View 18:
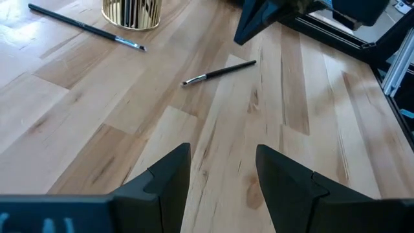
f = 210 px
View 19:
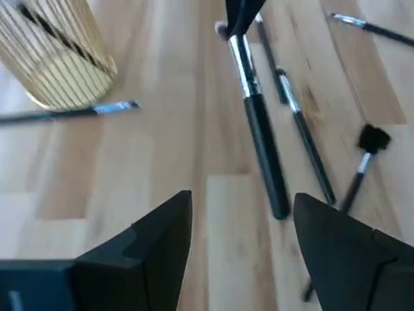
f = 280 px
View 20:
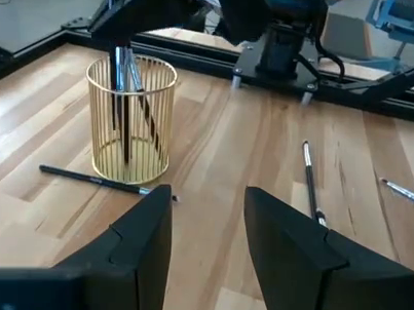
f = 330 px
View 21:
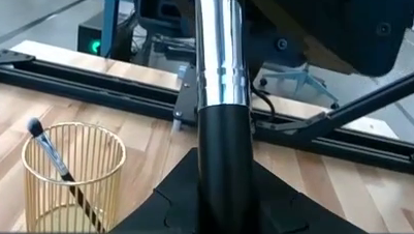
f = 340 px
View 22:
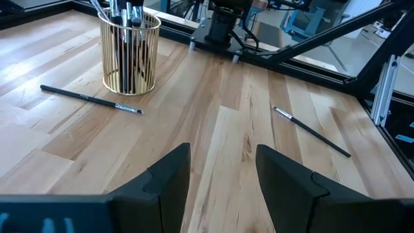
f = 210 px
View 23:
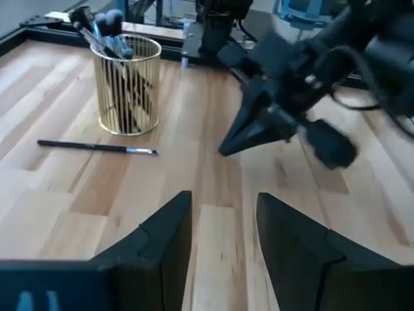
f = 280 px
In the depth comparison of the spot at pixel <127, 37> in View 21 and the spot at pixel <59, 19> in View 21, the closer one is the spot at pixel <127, 37> in View 21.
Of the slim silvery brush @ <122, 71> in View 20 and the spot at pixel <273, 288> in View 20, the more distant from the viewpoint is the slim silvery brush @ <122, 71> in View 20.
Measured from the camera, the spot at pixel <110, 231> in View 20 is 2.8 inches away.
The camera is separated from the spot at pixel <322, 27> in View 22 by 88.6 inches.
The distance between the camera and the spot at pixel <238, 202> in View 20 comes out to 12.8 inches.
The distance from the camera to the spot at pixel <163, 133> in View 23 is 14.8 inches.
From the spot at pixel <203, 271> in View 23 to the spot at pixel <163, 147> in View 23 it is 6.6 inches.
